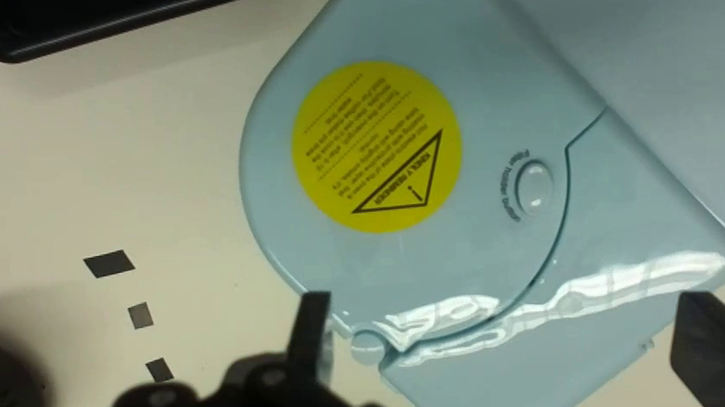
Could you tell me the width of the yellow sticker located at (376, 147)?
6.4 centimeters
Where along the depth axis is the glossy lid located at (495, 109), counting from the camera?
22.7 centimeters
